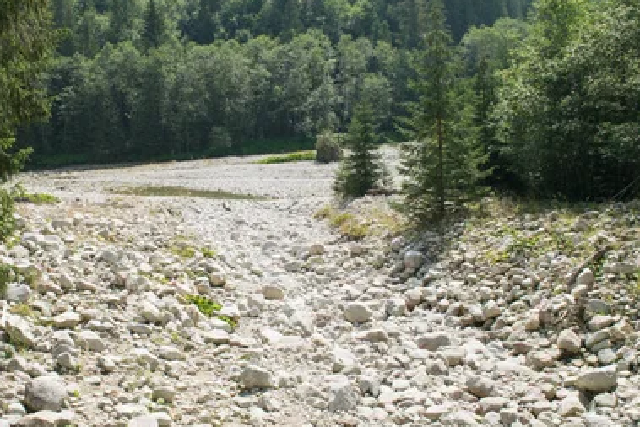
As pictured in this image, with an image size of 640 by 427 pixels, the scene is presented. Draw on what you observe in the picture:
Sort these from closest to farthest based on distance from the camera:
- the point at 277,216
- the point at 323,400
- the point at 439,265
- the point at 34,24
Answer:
1. the point at 34,24
2. the point at 323,400
3. the point at 439,265
4. the point at 277,216

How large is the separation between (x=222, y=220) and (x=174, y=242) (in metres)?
8.18

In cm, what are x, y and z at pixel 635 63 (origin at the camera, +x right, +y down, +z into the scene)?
(840, -404, 1921)

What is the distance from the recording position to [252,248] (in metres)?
19.6

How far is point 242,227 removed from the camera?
2401 centimetres

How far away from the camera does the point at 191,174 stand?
58.6 metres

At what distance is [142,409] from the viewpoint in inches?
296

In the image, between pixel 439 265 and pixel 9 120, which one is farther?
pixel 439 265

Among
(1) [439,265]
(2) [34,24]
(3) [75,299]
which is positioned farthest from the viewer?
(1) [439,265]

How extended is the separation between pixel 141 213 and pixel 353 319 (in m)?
12.0

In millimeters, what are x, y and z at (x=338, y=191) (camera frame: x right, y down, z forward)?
(817, -1016, 32036)

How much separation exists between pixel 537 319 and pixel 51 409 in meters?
7.44

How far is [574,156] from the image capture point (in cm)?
2017

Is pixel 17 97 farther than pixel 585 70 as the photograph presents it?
No

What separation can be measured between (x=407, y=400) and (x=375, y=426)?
82cm

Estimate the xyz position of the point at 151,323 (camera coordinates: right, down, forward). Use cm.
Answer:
(-254, 165, 1046)

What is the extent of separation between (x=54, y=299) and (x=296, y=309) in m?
4.17

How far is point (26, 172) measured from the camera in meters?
73.0

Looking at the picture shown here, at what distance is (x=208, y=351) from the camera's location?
32.8 ft

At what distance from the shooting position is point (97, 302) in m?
10.7

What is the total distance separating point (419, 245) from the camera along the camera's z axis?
17.5 m

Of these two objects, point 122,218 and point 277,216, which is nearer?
point 122,218

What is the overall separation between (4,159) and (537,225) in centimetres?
1248
